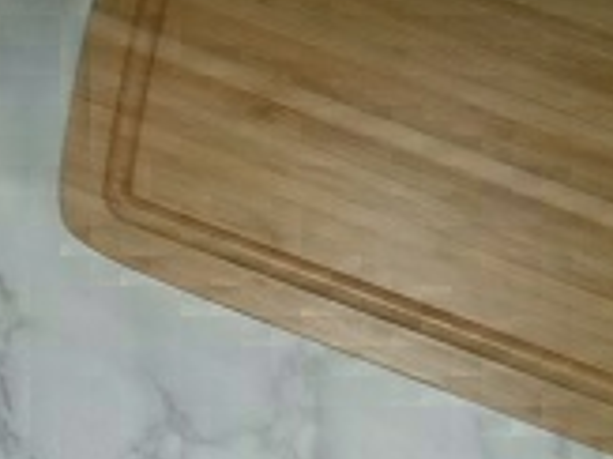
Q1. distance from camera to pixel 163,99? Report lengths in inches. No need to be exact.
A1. Seen from the camera, pixel 163,99 lies at a depth of 15 in.

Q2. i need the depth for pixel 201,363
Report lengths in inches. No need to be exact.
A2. Pixel 201,363 lies at roughly 16 in from the camera.

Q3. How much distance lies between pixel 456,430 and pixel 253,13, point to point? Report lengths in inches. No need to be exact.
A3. Going straight from pixel 456,430 to pixel 253,13 covers 6 in.

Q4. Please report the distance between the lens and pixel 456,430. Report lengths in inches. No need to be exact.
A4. From where the picture was taken, pixel 456,430 is about 16 in away.

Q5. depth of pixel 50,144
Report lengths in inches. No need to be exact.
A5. Pixel 50,144 sits 16 in from the camera.

